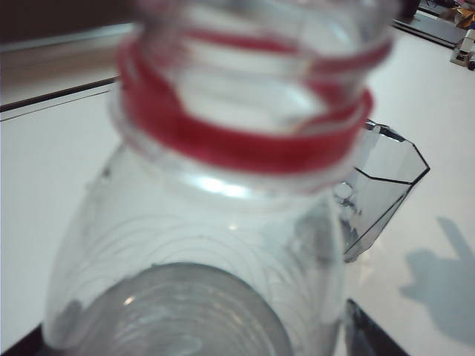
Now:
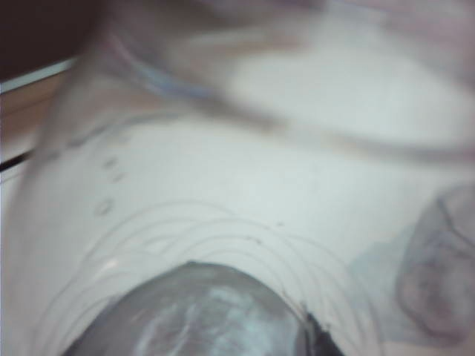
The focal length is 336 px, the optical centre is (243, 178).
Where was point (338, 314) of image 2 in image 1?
[250, 247]
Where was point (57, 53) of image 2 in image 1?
out of view
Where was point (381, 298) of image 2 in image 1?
[284, 235]
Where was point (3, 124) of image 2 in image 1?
out of view
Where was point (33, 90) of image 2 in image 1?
out of view
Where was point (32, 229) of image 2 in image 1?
out of view
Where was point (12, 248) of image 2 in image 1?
out of view
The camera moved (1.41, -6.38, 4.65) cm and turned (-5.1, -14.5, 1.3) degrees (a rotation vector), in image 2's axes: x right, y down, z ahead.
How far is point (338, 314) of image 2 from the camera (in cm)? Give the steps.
Same point in image 1: (250, 247)
Lens distortion: small
Without the rotation = (250, 247) rotated by (5.1, 14.5, -1.3) degrees = (338, 217)
Parallax in y = 217 - 314 = -97 px
Pixels from centre = 217 - 178 = 39 px
Depth = (focal length * move down - pixels from centre * move ahead) / parallax = (336 * (-6.38) - 39 * 4.65) / (-97) = (-2143.68 - 181.35) / (-97) = -2325.03 / (-97) = 24.0 cm
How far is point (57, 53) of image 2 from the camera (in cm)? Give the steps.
Same point in image 1: out of view, so can't triangulate
Depth by eye ≈ 41.9 cm
